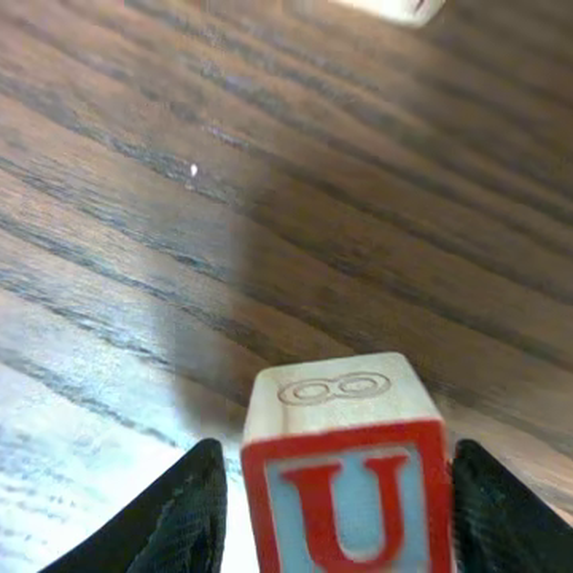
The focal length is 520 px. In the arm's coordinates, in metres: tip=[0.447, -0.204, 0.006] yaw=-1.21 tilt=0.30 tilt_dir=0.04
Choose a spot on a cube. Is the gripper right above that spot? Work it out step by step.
Cube: at (347, 483)
Spot straight below the gripper: (326, 470)
Gap right in the image ≈ 0.001 m
Gap up in the image ≈ 0.008 m (measured parallel to the ground, though from here the point appears below the landing spot)
Image right, in the arm's axes = (cos(yaw), sin(yaw)) = (cos(-1.21), sin(-1.21)) = (0.353, -0.936)
Image up, in the arm's axes = (-sin(yaw), cos(yaw)) = (0.936, 0.353)
Move = gap right × image right + gap up × image up = 0.001 × (0.353, -0.936) + 0.008 × (0.936, 0.353) = (0.008, 0.002) m
Goal = tip + move = (0.447, -0.204) + (0.008, 0.002) = (0.455, -0.202) m
Distance to move = √(0.008² + 0.002²) = 0.008 m
Lined up (within 0.02 m)? 0.008 < 0.02, so yes
